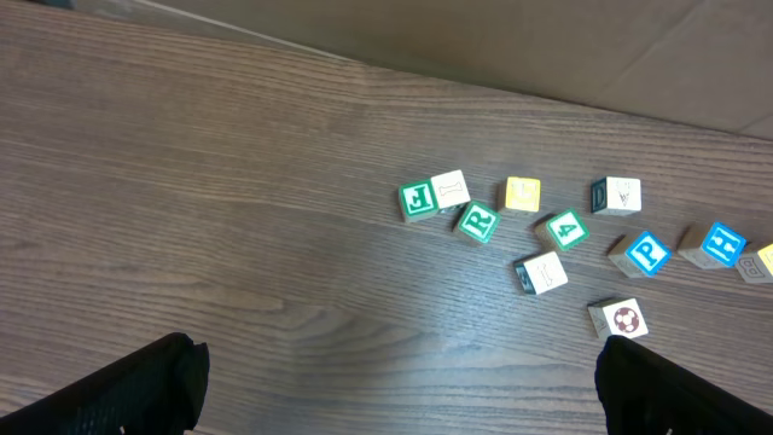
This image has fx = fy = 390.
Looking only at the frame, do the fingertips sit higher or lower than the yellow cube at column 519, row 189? Lower
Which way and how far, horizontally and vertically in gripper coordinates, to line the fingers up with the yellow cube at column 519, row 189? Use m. Right by 0.120 m / down by 0.061 m
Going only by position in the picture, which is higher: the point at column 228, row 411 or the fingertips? The fingertips
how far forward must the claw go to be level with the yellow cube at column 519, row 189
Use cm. Approx. 26.1 cm
